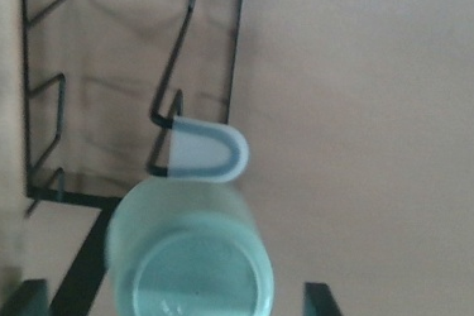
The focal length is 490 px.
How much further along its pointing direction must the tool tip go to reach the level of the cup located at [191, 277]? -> Approx. 1.5 cm
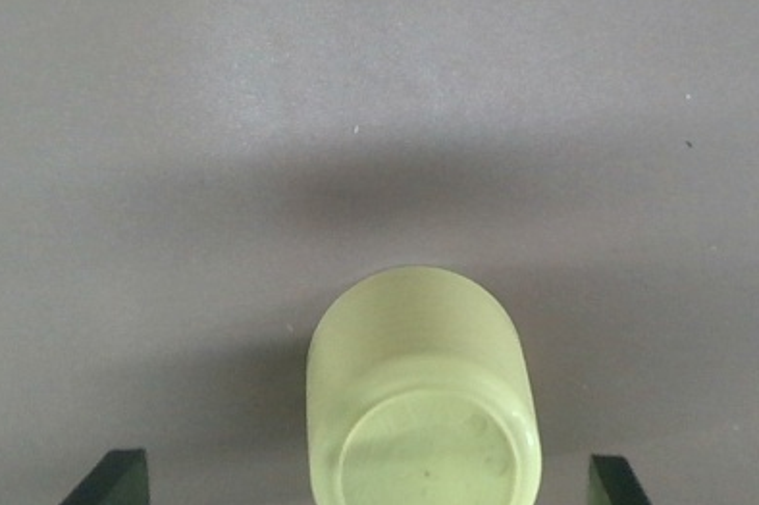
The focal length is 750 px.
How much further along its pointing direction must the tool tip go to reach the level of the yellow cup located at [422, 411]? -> Approx. 1.5 cm
